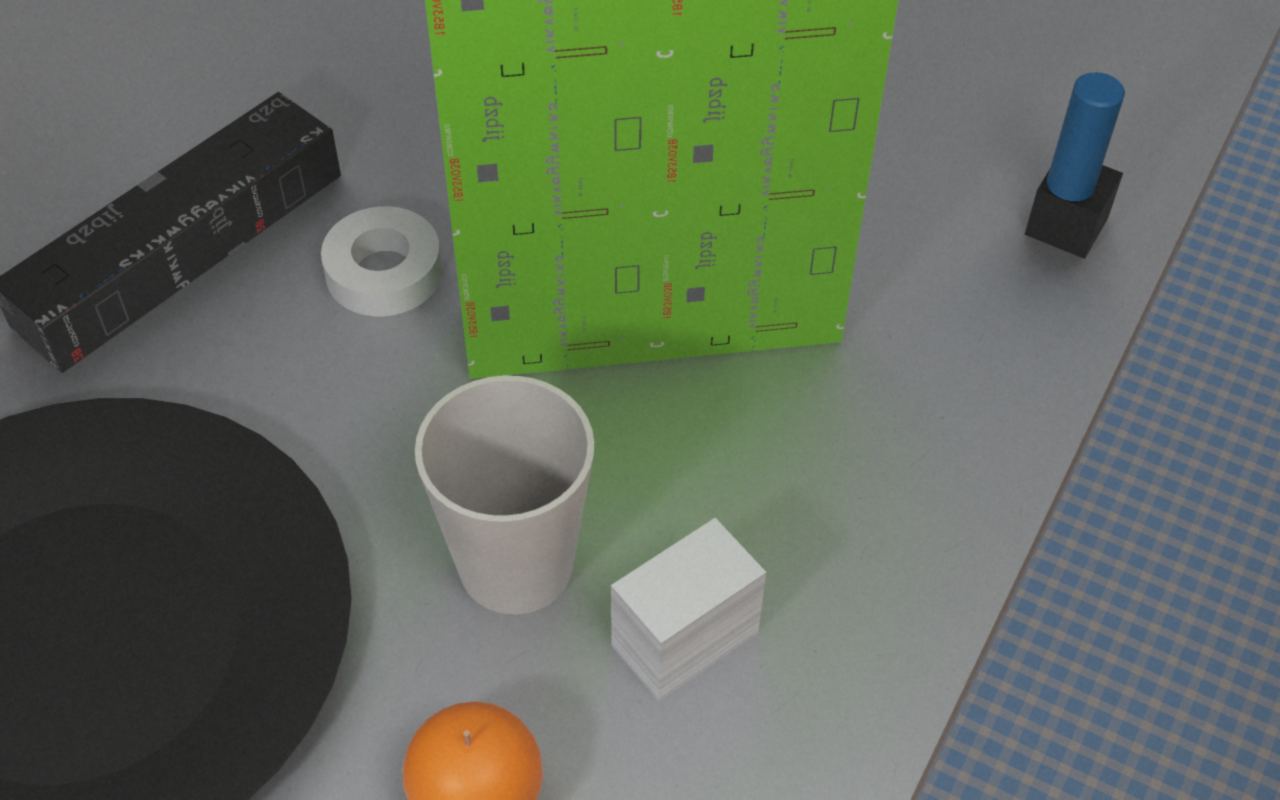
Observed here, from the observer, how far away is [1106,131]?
2.891ft

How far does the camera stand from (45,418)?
2.791ft

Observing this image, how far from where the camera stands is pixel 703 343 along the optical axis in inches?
35.14

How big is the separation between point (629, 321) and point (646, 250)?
0.178 ft

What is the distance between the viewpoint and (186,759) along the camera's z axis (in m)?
0.749

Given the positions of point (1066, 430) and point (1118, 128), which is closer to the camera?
point (1066, 430)

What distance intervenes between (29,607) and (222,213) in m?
0.241

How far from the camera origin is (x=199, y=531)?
0.827 meters

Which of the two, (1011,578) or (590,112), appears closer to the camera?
(590,112)

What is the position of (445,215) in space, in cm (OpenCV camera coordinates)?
(-11.2, -10.6, 96.3)

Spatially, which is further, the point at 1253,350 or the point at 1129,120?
the point at 1253,350

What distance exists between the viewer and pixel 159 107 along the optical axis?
1.014 metres

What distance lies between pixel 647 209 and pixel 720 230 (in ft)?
0.136

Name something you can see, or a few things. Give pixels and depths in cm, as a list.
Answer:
- block (686, 608): 74.5 cm
- box (167, 231): 90.1 cm

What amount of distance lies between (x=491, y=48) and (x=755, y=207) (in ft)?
0.544

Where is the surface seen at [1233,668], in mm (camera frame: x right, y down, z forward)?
(531, 240, 1499)

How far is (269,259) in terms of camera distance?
941 millimetres

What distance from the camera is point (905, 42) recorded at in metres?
1.056
